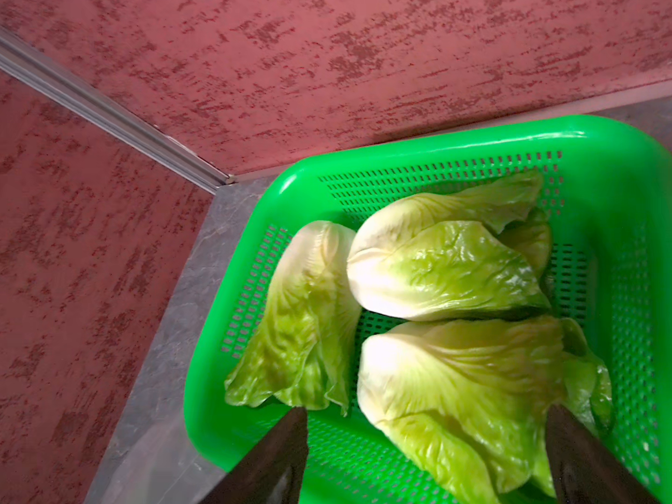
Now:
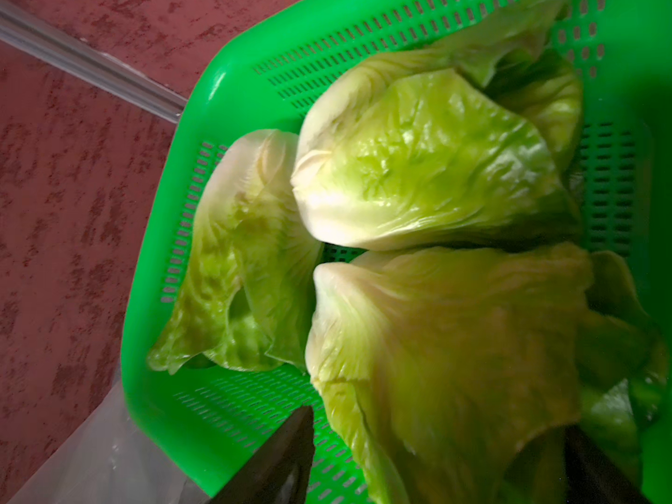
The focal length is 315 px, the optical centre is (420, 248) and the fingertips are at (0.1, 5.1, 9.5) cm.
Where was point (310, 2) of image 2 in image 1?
[374, 149]
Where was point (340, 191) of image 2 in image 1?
[393, 278]
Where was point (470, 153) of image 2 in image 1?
[487, 267]
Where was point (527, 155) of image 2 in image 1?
[521, 272]
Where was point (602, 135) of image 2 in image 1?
[565, 251]
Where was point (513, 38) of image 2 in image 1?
[513, 208]
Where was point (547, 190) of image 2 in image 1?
[532, 292]
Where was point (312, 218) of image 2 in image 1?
[362, 293]
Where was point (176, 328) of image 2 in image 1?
[256, 371]
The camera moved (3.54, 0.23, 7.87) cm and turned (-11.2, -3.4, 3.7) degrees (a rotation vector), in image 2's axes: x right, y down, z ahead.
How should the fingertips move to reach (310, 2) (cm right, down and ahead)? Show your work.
In image 1: (374, 149)
Lens distortion: small, but non-square pixels can throw off triangulation
Depth by eye ≈ 19.5 cm
Right of the camera ≈ -6.8 cm
Down from the camera ≈ -14.2 cm
From the fingertips = (right, down, depth) − fingertips = (-6.8, -14.2, 19.5) − (0.1, 5.1, 9.5) = (-6.9, -19.3, 10.0) cm
Would closing now pinch that exact spot? no
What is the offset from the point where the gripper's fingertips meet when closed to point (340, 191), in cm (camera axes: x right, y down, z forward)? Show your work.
In image 1: (393, 278)
Lens distortion: small
Without the rotation = (393, 278) rotated by (11.2, 3.4, -3.7) degrees = (412, 217)
Disparity in x = 412 − 340 = 72 px
Pixels from centre = 412 − 420 = -8 px
Depth = (focal length × move right − pixels from centre × move ahead) / disparity = (315 × 3.54 − (-8) × 7.87) / 72 = (1115.1 − (-62.96)) / 72 = 1178.06 / 72 = 16.4 cm
Right of the camera ≈ -4.1 cm
Down from the camera ≈ -2.8 cm
From the fingertips = (right, down, depth) − fingertips = (-4.1, -2.8, 16.4) − (0.1, 5.1, 9.5) = (-4.2, -7.9, 6.9) cm
Would closing now pinch that exact spot? no
